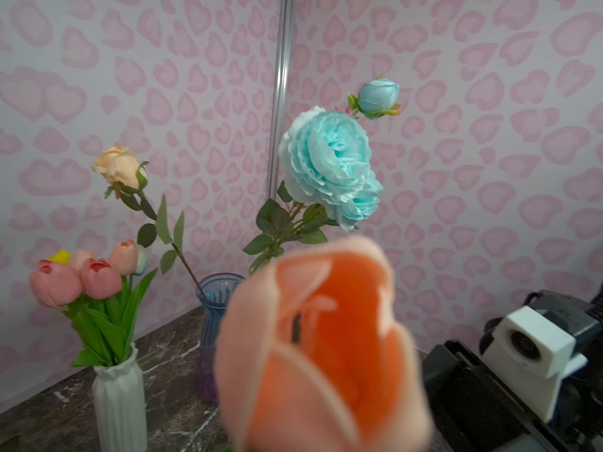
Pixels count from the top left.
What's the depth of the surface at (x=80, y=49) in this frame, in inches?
17 in.
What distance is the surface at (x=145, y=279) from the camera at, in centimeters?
38 cm.
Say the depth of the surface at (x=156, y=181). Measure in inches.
24 in.
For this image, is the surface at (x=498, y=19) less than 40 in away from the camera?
Yes.
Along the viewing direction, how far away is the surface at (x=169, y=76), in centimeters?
57 cm.
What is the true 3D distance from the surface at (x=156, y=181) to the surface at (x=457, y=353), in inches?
26 in.
